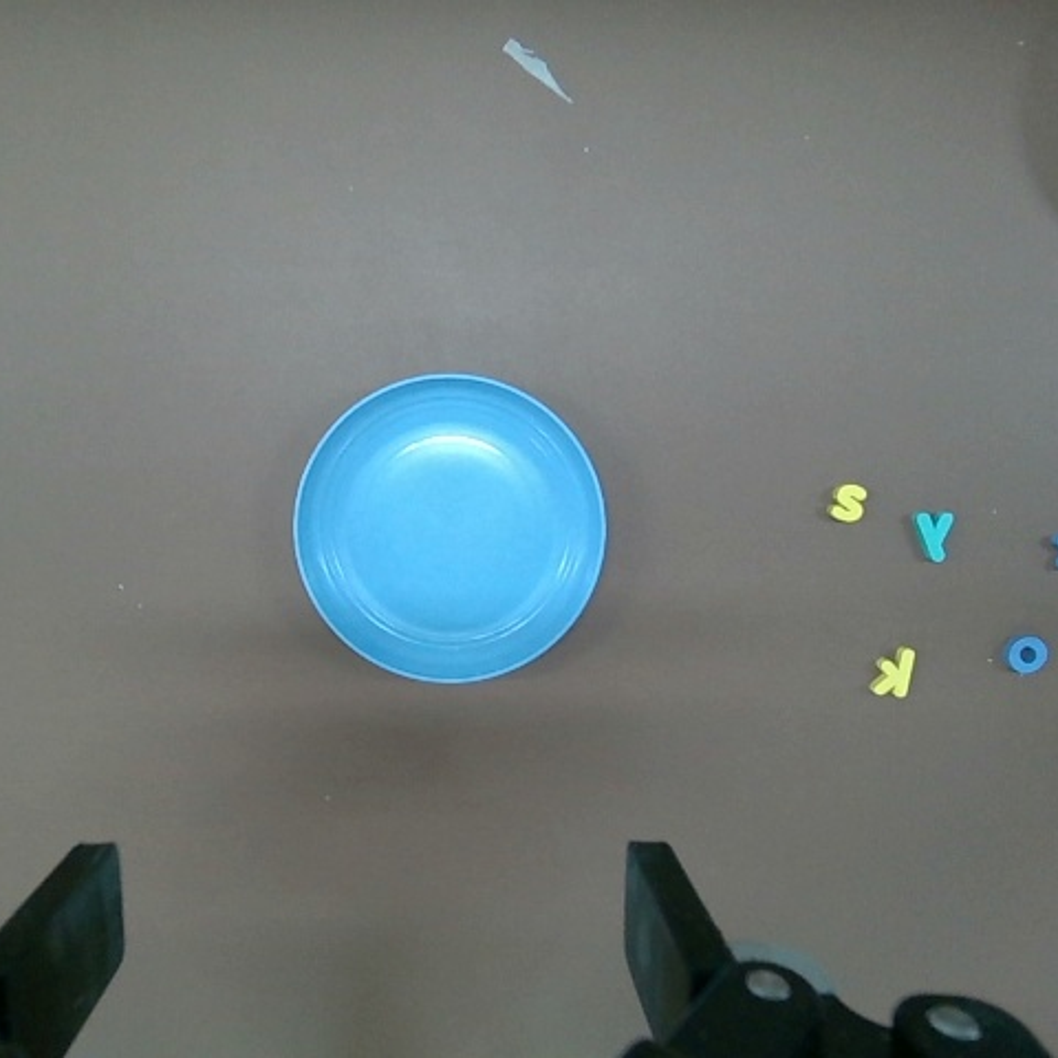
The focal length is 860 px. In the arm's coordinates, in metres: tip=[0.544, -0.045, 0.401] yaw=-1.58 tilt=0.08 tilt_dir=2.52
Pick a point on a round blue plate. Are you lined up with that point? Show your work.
Round blue plate: pixel (450, 501)
Where the gripper would land: (443, 539)
Offset right in the picture: about 0.006 m
Offset up in the picture: about 0.025 m
Picture right, in the arm's axes = (cos(yaw), sin(yaw)) = (cos(-1.58), sin(-1.58)) = (-0.009, -1.000)
Picture up, in the arm's axes = (-sin(yaw), cos(yaw)) = (1.000, -0.009)
Move = offset right * picture right + offset up * picture up = 0.006 * (-0.009, -1.000) + 0.025 * (1.000, -0.009) = (0.025, -0.006) m
Target = tip + move = (0.544, -0.045) + (0.025, -0.006) = (0.569, -0.051) m
Length of the move = sqrt(0.025^2 + (-0.006)^2) = 0.026 m
Lined up (within 0.02 m)? 0.026 >= 0.02, so no
